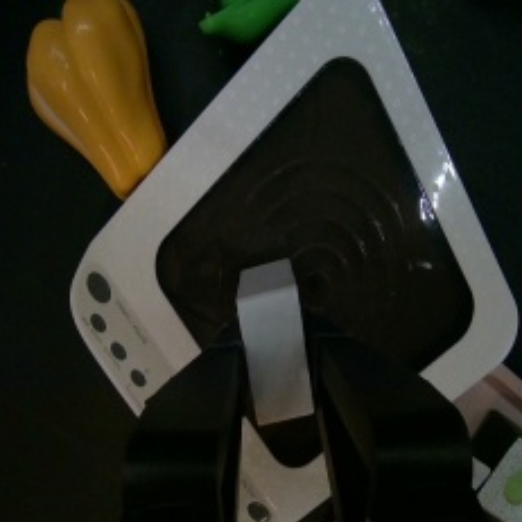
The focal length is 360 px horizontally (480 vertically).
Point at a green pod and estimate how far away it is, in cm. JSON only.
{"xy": [240, 21], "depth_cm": 16.1}
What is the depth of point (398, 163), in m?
0.17
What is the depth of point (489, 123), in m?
0.17
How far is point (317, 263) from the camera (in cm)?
19.0
